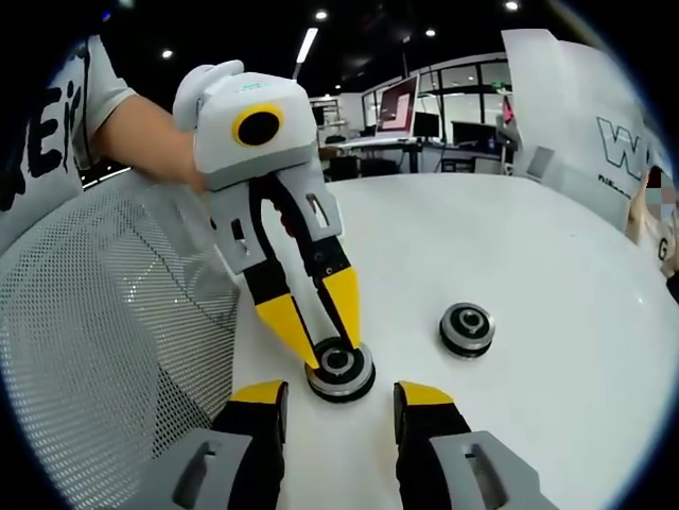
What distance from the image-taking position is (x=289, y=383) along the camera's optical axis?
135 mm

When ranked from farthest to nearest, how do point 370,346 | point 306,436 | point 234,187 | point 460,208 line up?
point 460,208 > point 370,346 > point 234,187 > point 306,436

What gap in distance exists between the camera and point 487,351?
0.131 metres

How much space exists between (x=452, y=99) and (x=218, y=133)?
4.203 meters

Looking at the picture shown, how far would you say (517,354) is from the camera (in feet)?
0.397

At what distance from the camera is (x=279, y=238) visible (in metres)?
0.316

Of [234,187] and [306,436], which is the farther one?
[234,187]

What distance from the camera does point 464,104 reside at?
2.459 meters

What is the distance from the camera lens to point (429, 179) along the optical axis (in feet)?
1.731

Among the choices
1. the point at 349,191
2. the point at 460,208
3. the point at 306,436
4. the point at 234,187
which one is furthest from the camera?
the point at 349,191

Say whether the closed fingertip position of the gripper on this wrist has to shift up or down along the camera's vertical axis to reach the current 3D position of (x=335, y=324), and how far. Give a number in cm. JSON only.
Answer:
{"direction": "up", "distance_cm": 2.7}

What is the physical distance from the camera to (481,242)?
0.805 feet

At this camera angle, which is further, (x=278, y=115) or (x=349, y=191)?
(x=349, y=191)

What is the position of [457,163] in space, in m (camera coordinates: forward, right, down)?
(1.699, 1.062, -0.977)

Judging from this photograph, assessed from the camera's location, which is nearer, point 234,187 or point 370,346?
point 234,187

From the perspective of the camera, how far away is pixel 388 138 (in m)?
0.590

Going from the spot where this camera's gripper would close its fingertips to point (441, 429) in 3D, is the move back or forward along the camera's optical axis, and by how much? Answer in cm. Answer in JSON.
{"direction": "back", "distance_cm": 6.5}

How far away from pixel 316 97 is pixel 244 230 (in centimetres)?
504.7

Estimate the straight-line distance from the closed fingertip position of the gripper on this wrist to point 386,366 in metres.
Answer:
0.029

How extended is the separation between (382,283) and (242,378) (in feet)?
0.478

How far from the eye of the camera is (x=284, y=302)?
121 millimetres

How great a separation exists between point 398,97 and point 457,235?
675mm

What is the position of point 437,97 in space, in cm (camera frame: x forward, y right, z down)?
(280.7, 167.2, -301.0)

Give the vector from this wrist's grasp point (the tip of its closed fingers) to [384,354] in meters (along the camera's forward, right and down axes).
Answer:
(0.021, 0.026, -0.003)

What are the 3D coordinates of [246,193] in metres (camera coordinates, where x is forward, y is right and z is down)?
(0.128, -0.060, -0.048)
